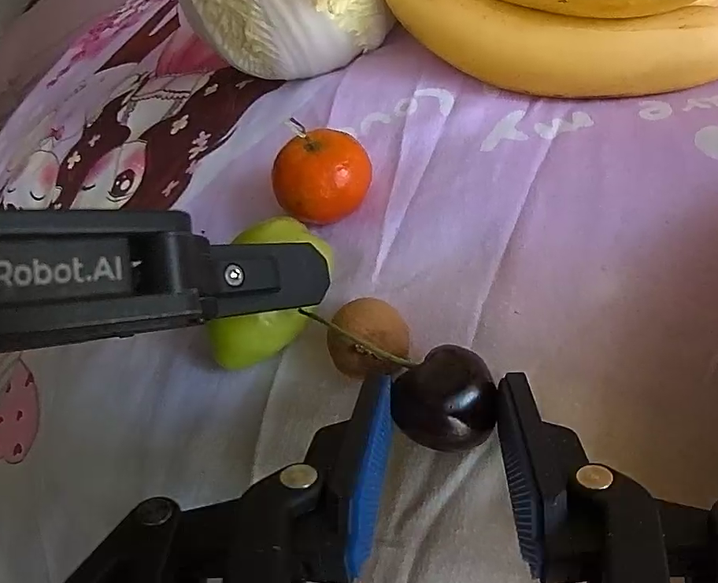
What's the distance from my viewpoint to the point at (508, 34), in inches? 6.5 in
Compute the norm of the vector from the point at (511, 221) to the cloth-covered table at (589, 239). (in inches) 1.1 in
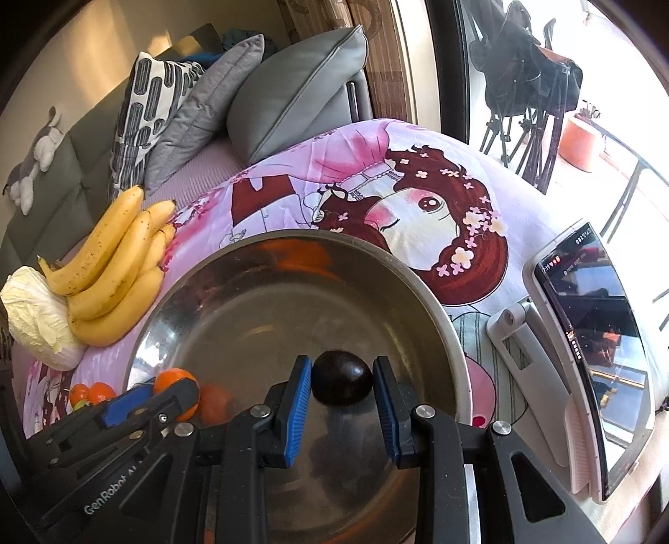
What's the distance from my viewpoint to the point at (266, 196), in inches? 11.1 in
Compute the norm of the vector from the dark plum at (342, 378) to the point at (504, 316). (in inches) 4.1 in
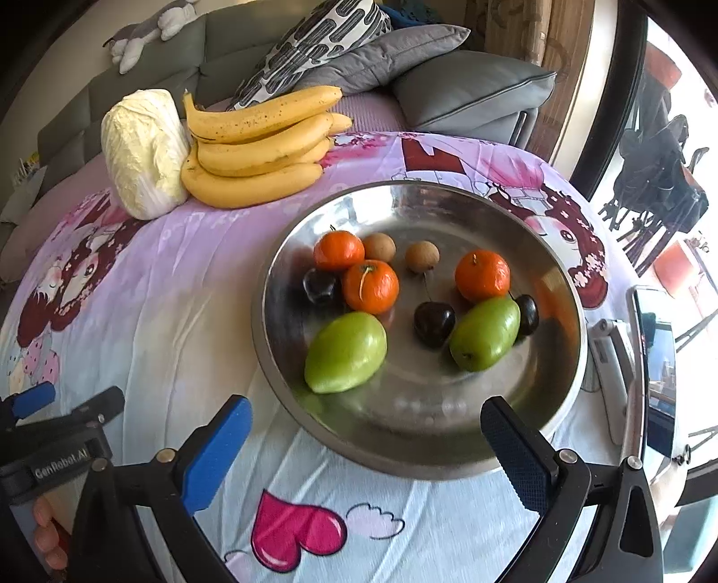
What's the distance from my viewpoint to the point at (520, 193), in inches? 11.2 in
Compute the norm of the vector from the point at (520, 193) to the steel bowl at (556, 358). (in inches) 9.1 in
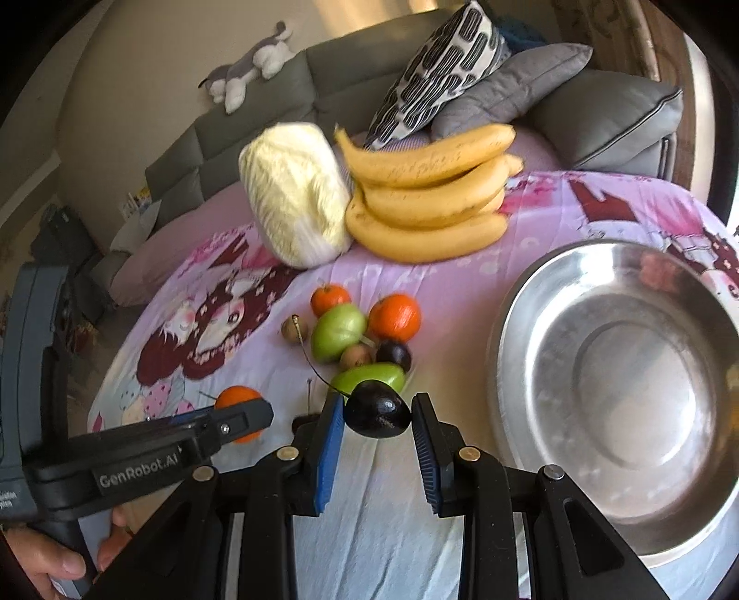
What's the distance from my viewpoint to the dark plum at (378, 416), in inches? 4.4 in
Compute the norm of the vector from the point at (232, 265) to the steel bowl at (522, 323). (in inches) 17.0 in
